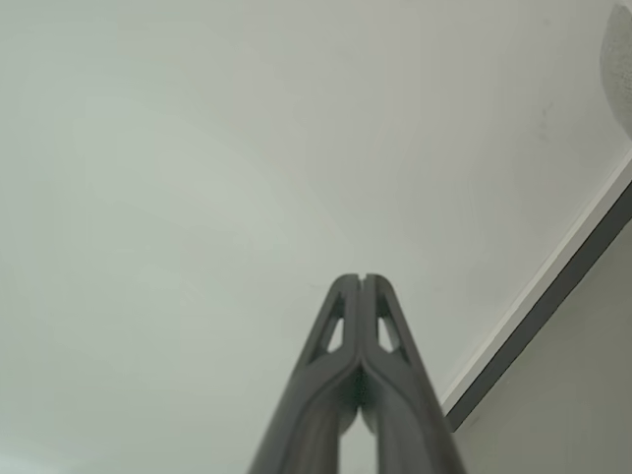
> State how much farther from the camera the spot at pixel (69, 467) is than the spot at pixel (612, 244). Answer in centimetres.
25.7 cm
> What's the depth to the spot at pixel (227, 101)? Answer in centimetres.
61.7 cm
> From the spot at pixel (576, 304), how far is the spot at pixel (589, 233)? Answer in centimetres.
12.7 cm
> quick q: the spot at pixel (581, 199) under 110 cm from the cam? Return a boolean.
true
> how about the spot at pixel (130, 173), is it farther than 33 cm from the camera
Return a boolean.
true
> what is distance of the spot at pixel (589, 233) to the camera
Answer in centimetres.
65.7 cm
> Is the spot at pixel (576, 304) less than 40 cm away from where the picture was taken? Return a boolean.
false
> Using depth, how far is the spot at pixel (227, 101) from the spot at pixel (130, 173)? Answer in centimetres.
16.8 cm
